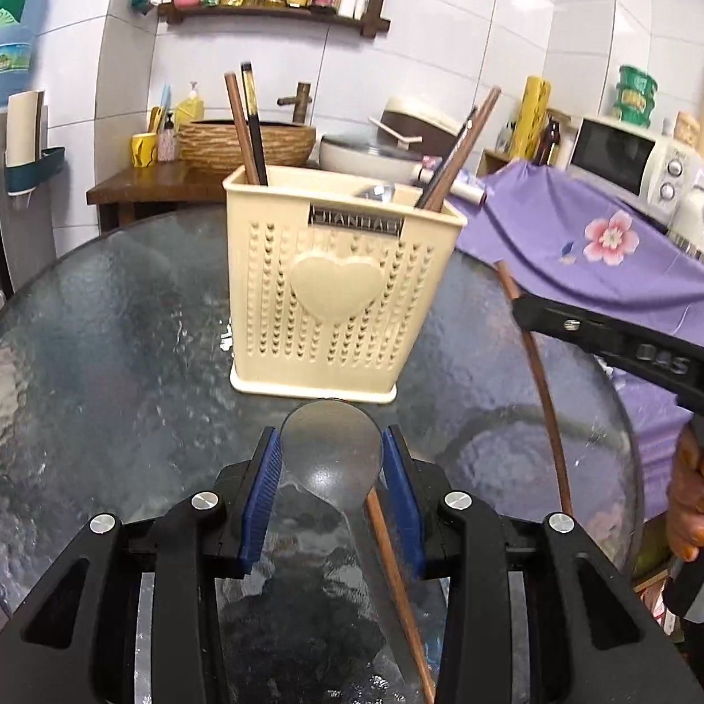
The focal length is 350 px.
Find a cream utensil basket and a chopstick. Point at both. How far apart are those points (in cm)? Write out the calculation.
Cream utensil basket: at (335, 277), depth ≈ 20.7 cm
Chopstick: at (230, 76), depth ≈ 18.4 cm
Difference in the image plane ≈ 16.3 cm
Depth difference = 20.7 − 18.4 = 2.3 cm
Total distance = √(difference in the image plane² + depth difference²) = √(16.3² + 2.3²) = 16.5 cm
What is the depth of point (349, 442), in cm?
12.2
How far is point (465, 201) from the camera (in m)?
0.800
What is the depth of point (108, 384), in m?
0.244
